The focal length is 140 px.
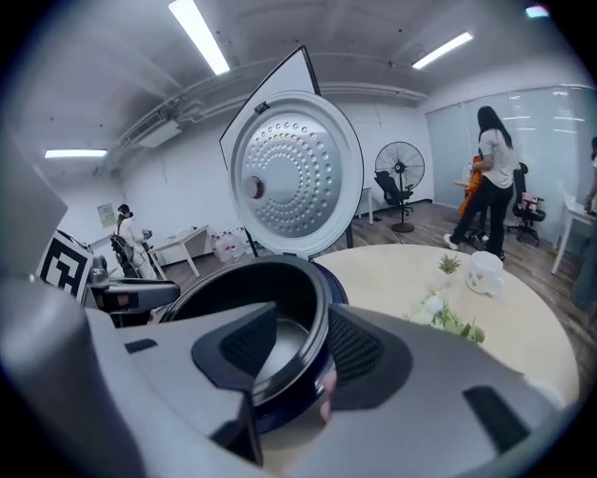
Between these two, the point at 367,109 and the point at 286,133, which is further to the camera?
the point at 367,109

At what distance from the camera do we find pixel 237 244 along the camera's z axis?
9.177 feet

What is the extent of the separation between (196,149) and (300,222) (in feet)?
11.73

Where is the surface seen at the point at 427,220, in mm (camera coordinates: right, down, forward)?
(2455, -338, 2136)

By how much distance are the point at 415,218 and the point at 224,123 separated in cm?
432.7

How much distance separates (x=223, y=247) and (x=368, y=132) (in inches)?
153.90

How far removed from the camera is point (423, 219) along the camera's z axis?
221.3 cm

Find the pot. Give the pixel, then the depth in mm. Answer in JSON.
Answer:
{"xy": [250, 289], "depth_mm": 203}

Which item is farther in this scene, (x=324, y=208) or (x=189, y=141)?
(x=189, y=141)

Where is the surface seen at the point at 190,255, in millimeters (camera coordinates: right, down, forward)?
(-2707, 433, 3144)

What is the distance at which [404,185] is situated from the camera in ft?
6.49

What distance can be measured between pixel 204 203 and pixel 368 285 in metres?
3.42

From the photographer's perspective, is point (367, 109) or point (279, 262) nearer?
point (279, 262)

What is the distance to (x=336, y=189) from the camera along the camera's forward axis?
0.18 metres

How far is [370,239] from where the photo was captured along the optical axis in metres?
2.10

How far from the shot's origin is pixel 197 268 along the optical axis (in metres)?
2.69

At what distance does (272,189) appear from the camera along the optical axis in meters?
0.24

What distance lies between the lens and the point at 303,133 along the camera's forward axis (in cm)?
17.4
